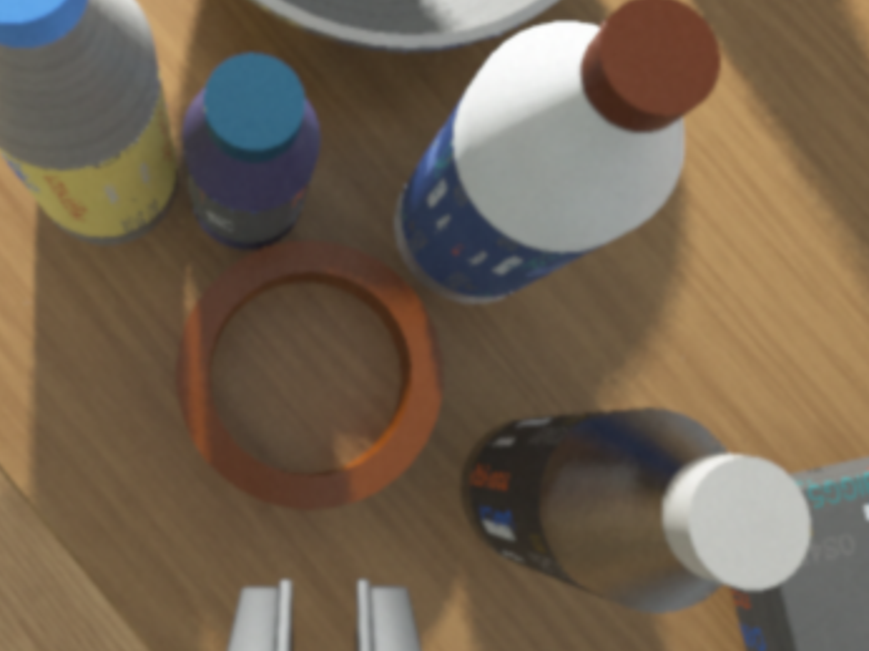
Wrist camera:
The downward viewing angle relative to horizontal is 75°.
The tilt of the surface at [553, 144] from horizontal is 60°.
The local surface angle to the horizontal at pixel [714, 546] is 1°.
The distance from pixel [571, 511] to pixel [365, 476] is 10.2 cm.
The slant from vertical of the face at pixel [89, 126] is 23°.
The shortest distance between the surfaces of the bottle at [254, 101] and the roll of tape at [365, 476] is 0.5 cm.
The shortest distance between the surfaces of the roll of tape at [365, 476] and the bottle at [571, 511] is 2.2 cm.
